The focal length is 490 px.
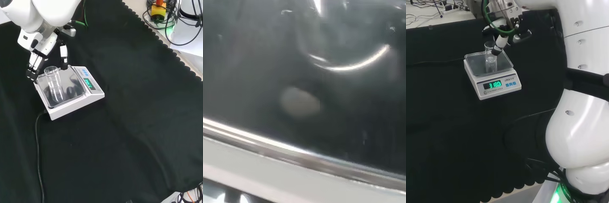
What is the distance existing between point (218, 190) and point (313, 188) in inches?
1.40

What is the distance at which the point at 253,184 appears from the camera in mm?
180

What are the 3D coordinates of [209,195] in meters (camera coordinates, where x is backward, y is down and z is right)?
(-0.185, 0.034, -0.034)

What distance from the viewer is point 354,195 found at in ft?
0.56

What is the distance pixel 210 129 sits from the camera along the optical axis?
16.9 cm

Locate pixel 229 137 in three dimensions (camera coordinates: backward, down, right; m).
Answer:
(-0.168, 0.012, -0.025)

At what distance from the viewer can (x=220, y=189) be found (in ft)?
0.60

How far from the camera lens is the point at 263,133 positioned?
6.90 inches

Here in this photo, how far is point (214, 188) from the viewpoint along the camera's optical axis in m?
0.18

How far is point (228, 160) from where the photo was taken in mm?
182

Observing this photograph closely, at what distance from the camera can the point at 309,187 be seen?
17.5cm

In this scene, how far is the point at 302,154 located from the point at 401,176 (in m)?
0.03

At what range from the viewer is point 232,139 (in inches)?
6.59

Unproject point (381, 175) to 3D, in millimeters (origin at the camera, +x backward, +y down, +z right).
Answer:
(-156, 24, 25)
